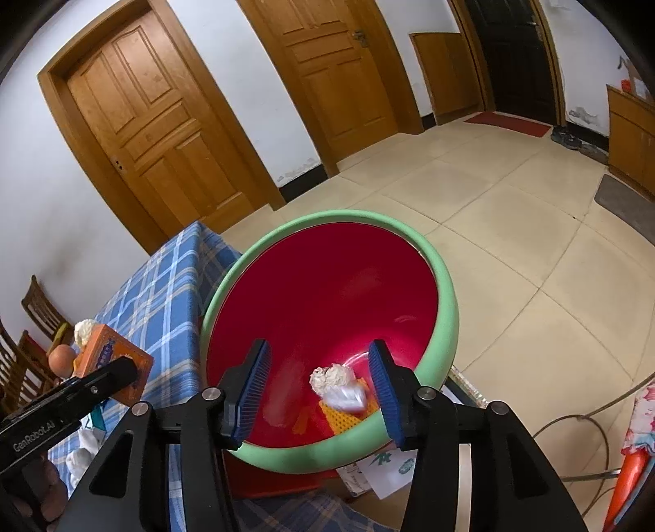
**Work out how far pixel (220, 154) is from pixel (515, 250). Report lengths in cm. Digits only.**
175.4

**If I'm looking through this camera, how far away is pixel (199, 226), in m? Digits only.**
0.414

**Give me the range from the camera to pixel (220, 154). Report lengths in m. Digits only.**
1.471

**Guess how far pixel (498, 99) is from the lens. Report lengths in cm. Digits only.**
154.6

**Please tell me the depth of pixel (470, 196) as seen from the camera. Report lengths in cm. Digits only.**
100.6

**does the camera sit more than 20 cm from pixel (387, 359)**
no

